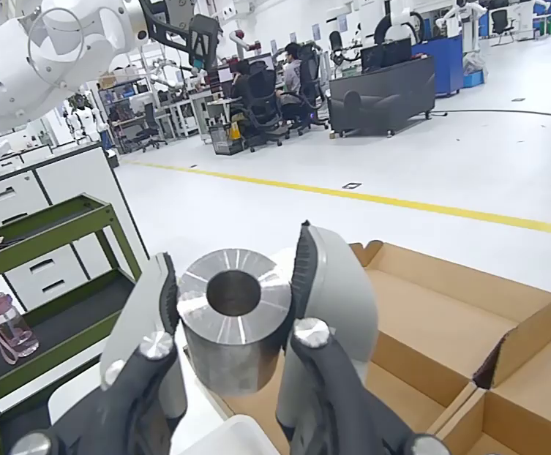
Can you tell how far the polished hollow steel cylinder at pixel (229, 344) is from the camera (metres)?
Close to 0.101 metres.
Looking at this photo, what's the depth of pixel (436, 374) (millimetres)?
401 millimetres or so.
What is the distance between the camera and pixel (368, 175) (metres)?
About 2.740 metres from the camera.
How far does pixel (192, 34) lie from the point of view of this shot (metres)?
Depth: 0.503 metres.
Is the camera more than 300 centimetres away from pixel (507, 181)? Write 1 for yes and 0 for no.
0
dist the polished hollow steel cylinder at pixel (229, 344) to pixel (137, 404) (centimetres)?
Around 3.4 centimetres.
